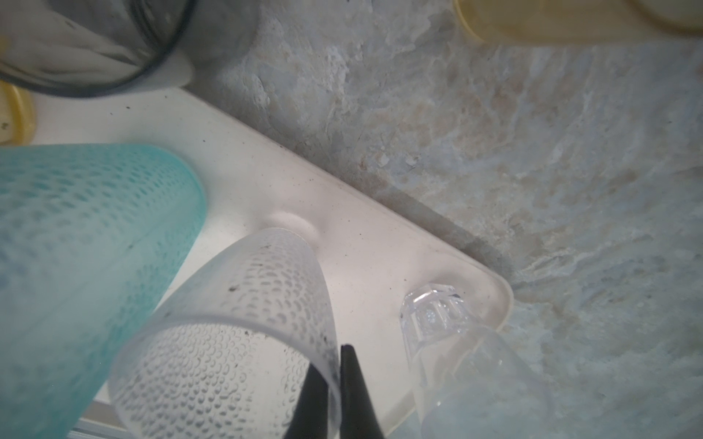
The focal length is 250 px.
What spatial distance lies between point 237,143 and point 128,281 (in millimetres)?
82

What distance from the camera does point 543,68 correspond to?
131 millimetres

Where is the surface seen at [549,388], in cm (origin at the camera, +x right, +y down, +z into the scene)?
(20.7, 15.2, 23.8)

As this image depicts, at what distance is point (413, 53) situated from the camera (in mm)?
126

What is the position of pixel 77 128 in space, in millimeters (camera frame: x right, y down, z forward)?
(-138, -45, 131)

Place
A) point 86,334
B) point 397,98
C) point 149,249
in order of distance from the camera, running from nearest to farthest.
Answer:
1. point 86,334
2. point 149,249
3. point 397,98

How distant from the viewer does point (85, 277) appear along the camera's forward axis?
0.065 metres

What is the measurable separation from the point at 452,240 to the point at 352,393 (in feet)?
0.425

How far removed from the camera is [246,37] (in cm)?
12.1

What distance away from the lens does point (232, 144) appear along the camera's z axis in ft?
0.446

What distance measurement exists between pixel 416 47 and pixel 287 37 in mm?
65

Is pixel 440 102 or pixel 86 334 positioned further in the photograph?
pixel 440 102

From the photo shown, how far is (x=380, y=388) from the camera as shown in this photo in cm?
22.4

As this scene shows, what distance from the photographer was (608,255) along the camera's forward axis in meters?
0.179

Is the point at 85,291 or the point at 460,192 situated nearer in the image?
the point at 85,291

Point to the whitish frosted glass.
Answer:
(243, 342)

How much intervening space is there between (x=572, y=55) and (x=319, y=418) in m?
0.193

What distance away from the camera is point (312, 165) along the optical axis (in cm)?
14.2
